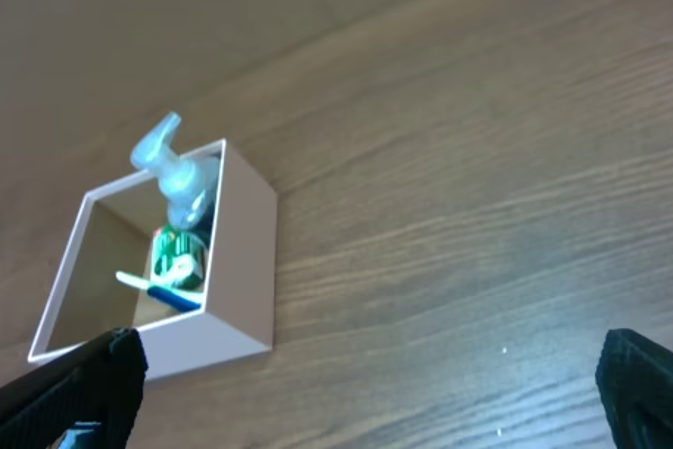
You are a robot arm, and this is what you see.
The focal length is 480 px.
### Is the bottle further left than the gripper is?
yes

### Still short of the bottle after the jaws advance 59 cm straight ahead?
no

